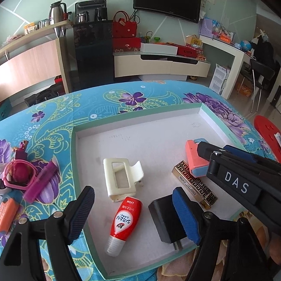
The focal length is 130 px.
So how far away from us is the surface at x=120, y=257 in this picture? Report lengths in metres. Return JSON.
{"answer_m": 0.109}
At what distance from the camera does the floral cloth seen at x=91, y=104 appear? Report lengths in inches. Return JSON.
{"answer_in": 11.6}
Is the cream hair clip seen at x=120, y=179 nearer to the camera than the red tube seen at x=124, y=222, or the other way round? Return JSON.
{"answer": "red tube"}
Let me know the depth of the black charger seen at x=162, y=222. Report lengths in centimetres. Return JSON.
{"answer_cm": 11.0}
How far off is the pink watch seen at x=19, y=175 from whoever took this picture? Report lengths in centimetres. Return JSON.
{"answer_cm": 14.1}
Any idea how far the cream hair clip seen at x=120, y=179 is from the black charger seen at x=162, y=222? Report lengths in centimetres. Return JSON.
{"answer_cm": 7.1}
